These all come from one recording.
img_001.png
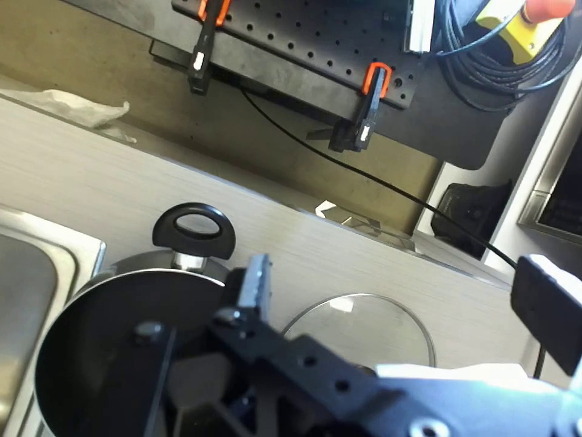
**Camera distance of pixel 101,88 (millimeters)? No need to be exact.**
~1376 millimetres.

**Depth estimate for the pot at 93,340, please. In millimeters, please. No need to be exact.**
~539 millimetres.

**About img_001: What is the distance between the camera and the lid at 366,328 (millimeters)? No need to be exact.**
~618 millimetres.

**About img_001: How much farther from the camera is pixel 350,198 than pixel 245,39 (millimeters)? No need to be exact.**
~1045 millimetres.

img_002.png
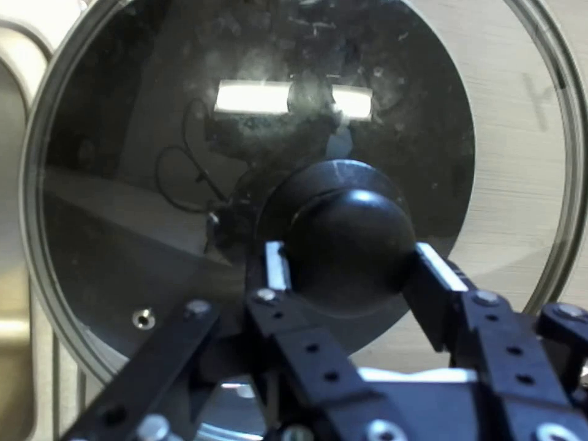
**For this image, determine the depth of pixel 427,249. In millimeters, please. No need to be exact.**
~164 millimetres.

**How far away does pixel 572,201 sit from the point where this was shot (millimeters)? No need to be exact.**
~224 millimetres.

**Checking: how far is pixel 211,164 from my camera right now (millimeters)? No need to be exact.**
~197 millimetres.

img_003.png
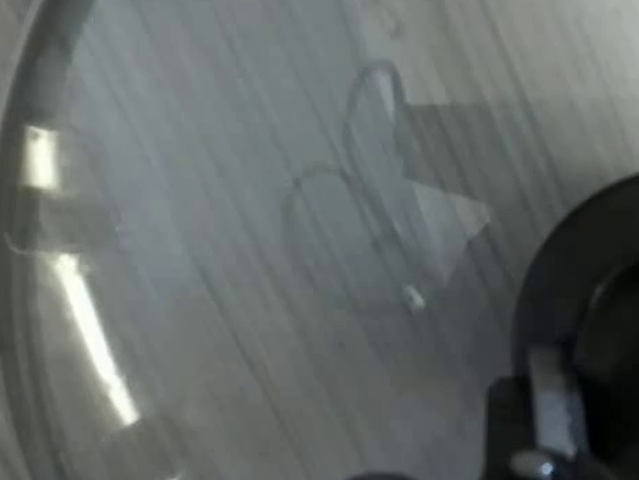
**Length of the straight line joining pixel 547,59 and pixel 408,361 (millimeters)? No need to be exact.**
~68 millimetres.

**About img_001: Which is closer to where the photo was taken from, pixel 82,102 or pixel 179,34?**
Pixel 179,34.

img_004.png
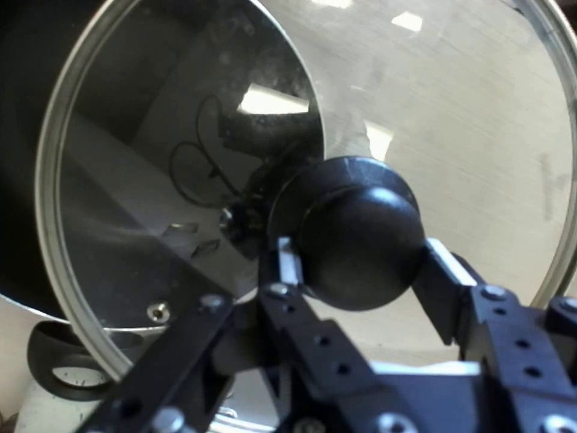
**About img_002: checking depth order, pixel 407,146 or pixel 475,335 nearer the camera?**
Pixel 475,335.

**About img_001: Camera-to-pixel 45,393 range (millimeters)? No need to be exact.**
~489 millimetres.

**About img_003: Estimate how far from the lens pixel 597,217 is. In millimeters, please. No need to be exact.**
~155 millimetres.

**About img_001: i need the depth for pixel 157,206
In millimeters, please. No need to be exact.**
~569 millimetres.

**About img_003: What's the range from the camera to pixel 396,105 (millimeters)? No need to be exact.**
~202 millimetres.

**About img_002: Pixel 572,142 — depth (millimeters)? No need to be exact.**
~217 millimetres.

